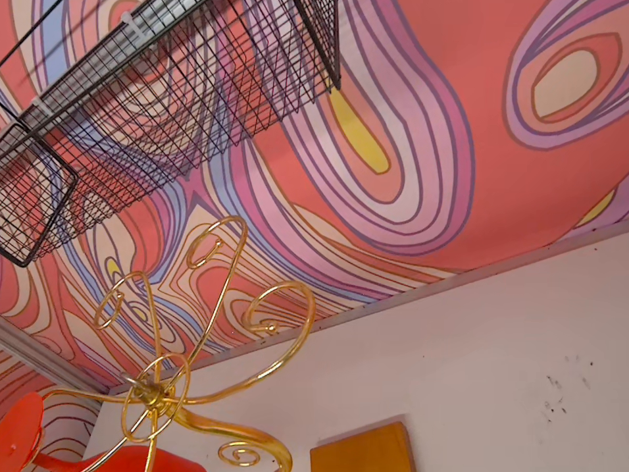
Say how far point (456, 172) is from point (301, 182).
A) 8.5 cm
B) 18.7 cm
B

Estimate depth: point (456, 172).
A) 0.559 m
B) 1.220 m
A

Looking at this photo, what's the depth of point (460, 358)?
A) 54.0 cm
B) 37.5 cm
A

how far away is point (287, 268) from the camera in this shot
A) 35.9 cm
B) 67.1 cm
B

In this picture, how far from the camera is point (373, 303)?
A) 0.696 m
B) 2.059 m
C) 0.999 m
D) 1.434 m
A

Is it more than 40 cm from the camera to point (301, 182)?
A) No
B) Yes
B

